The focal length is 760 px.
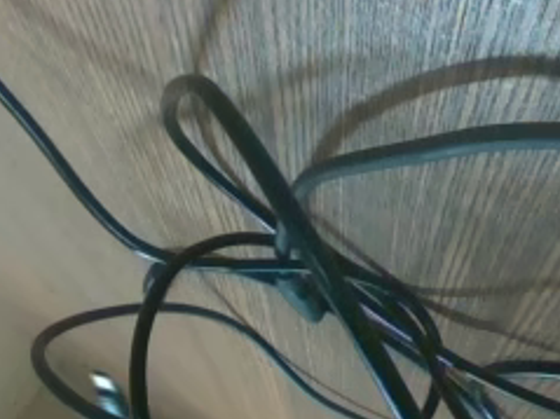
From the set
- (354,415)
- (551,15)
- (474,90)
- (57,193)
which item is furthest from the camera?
(354,415)

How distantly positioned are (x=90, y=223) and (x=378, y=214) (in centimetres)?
18.2

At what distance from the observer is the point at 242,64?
15.3cm

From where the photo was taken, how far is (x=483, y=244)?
6.32 inches

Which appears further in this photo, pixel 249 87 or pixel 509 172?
pixel 249 87

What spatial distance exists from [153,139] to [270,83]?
0.07 metres

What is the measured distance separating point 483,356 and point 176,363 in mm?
324

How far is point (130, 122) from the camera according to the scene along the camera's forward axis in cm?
21.1

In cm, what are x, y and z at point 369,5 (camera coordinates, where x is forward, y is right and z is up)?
(11.8, 1.4, 3.2)

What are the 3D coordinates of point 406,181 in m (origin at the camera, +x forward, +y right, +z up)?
(0.156, 0.026, 0.006)

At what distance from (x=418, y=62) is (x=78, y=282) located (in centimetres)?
36.0

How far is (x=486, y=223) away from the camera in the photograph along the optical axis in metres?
0.15

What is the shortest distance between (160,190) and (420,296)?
0.298 ft

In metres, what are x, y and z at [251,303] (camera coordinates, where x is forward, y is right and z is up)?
(0.295, -0.010, -0.036)

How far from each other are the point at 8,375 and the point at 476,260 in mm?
840

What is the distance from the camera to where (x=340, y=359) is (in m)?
0.29

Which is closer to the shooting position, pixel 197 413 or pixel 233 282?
pixel 233 282

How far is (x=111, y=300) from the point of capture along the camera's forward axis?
446 mm

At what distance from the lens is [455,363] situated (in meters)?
0.22

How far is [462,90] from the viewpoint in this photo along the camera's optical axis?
0.12m

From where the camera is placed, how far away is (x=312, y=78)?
0.471 feet

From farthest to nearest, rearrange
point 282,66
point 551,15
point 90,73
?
1. point 90,73
2. point 282,66
3. point 551,15

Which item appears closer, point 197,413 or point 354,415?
point 354,415
